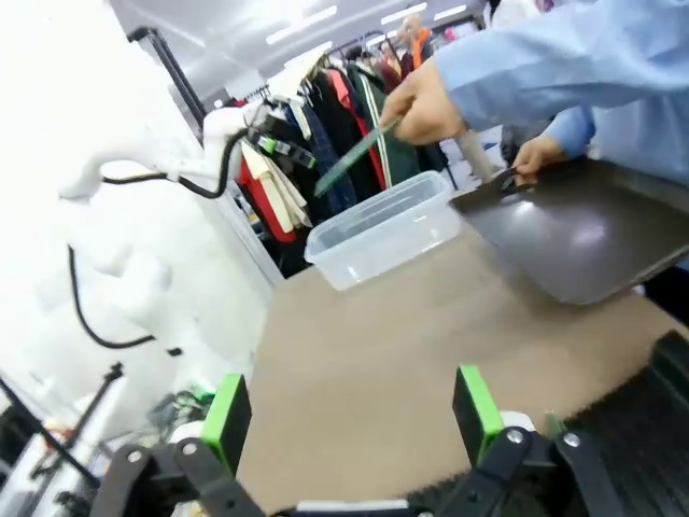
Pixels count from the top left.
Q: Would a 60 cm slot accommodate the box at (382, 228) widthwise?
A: Yes.
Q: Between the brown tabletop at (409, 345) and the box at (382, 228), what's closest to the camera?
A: The brown tabletop.
